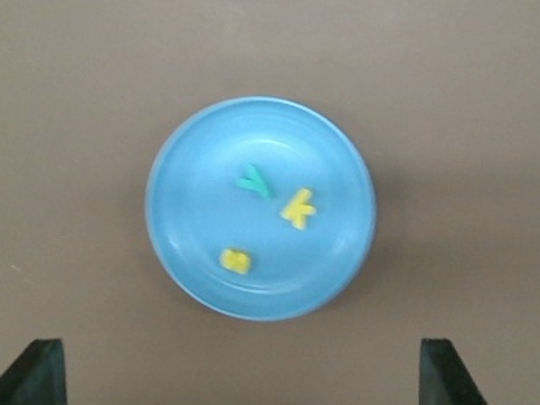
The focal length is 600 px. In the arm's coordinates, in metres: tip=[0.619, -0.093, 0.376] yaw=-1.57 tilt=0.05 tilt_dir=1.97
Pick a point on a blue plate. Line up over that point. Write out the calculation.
Blue plate: pixel (244, 155)
Going straight down, the gripper lands at: (292, 148)
Offset right in the picture ~ -0.043 m
Offset up in the picture ~ -0.006 m
Picture right, in the arm's axes = (cos(yaw), sin(yaw)) = (cos(-1.57), sin(-1.57)) = (0.001, -1.000)
Picture up, in the arm's axes = (-sin(yaw), cos(yaw)) = (1.000, 0.001)
Move = offset right * picture right + offset up * picture up = -0.043 * (0.001, -1.000) + (-0.006) * (1.000, 0.001) = (-0.006, 0.043) m
Target = tip + move = (0.619, -0.093) + (-0.006, 0.043) = (0.613, -0.050) m
Distance to move = sqrt((-0.006)**2 + 0.043**2) = 0.043 m
Already lined up (within 0.02 m)? 0.043 >= 0.02, so no
